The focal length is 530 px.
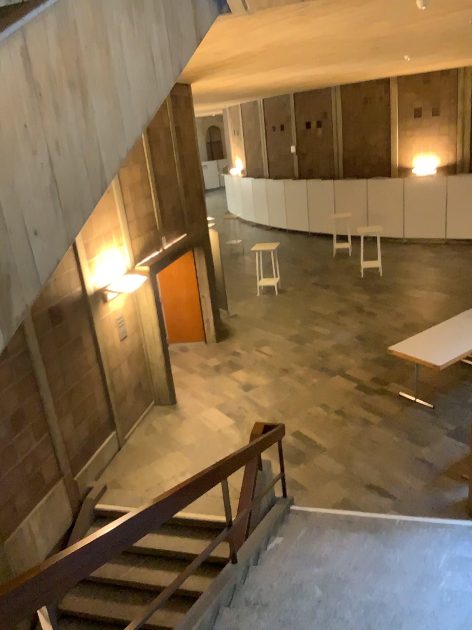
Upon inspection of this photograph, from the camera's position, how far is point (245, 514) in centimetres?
412

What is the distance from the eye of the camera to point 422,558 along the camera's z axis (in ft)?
13.0

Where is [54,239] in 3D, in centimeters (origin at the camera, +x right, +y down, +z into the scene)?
(-71, -27, 207)

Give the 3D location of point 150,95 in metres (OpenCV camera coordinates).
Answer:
(-0.47, -1.17, 2.89)

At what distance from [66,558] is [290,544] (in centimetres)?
287

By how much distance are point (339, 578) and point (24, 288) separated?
3.08 meters

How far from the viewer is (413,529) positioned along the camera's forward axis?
4375 millimetres

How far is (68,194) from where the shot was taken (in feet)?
7.05

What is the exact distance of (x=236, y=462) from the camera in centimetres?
330

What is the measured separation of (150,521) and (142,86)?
2.20 m

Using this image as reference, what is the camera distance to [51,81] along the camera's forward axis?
2055 mm

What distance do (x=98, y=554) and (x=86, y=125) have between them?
1752 millimetres

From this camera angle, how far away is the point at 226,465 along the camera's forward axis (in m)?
3.20

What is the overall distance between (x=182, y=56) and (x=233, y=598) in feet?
11.5

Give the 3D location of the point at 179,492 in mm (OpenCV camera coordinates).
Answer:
(-283, 938, 2680)

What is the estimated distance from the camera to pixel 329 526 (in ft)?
14.9

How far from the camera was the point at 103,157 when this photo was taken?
8.00ft
